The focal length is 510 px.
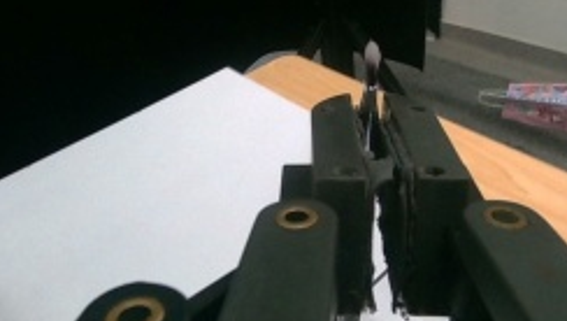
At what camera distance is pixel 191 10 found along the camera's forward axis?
1103mm

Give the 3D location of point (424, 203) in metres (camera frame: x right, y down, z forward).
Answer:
(0.022, 0.007, 0.077)

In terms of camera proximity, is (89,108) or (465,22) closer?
(89,108)

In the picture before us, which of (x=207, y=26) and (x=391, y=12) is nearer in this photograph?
(x=207, y=26)

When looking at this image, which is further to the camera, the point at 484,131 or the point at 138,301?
the point at 484,131

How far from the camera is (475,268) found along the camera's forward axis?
0.066 meters

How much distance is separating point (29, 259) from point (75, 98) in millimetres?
646

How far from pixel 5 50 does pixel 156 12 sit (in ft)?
0.956

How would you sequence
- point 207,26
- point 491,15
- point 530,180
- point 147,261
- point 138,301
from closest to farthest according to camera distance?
1. point 138,301
2. point 147,261
3. point 530,180
4. point 207,26
5. point 491,15

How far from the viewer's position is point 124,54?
1040 mm

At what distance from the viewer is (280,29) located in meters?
1.324

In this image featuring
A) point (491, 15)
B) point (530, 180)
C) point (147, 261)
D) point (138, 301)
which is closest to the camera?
point (138, 301)

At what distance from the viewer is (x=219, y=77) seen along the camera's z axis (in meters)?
0.614

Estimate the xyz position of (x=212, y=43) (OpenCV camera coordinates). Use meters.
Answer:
(-0.164, -0.276, 1.180)

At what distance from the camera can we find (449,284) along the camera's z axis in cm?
8.0

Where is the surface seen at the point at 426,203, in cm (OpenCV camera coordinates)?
(2.2, 0.7, 7.7)

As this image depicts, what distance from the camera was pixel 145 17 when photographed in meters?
1.036

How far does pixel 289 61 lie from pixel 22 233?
36.9 centimetres

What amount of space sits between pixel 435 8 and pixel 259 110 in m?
1.472

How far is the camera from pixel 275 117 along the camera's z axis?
534 millimetres

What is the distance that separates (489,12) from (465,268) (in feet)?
6.074

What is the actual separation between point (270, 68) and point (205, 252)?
1.048 feet

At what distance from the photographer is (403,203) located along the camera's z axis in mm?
81
